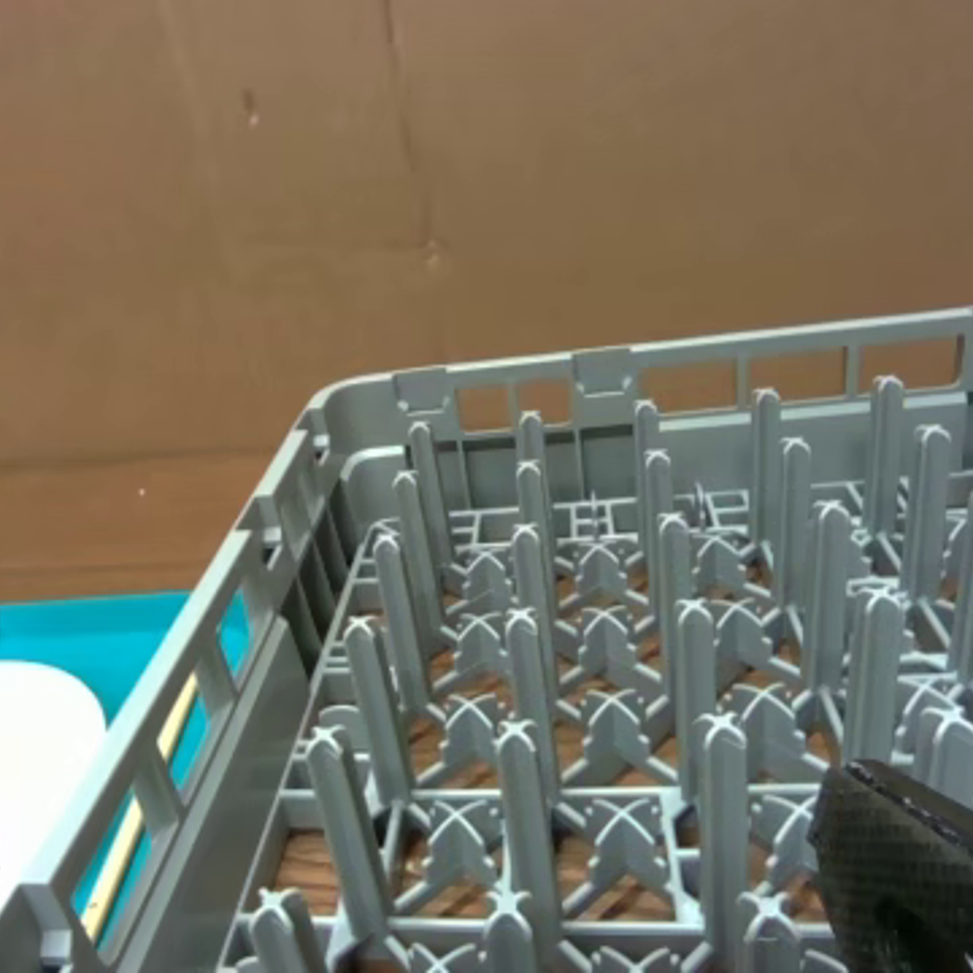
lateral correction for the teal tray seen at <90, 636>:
Left
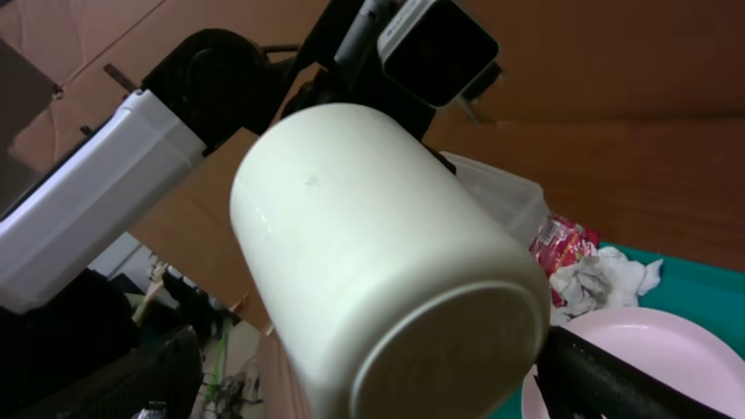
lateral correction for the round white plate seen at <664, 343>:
Right
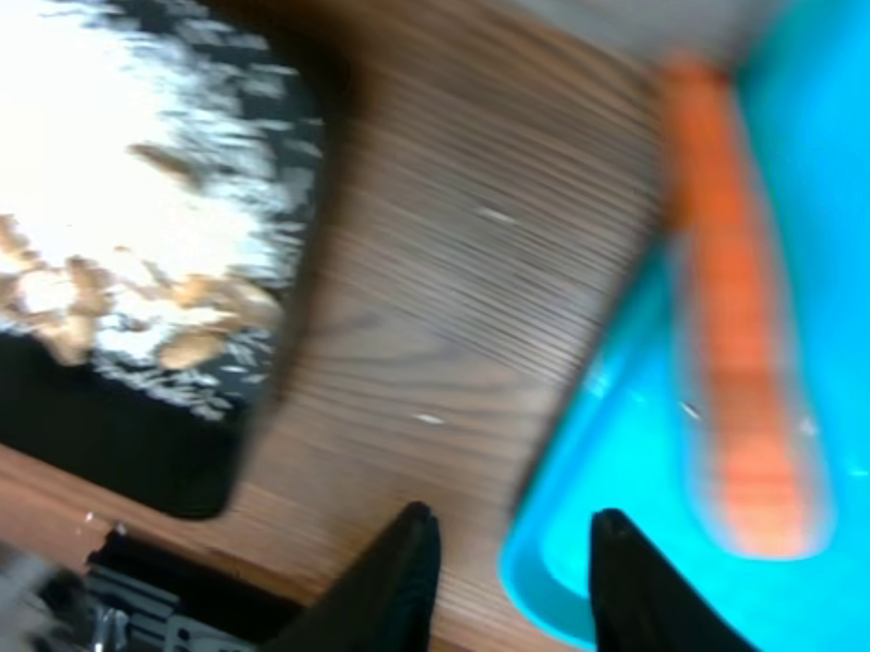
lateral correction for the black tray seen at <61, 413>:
Left
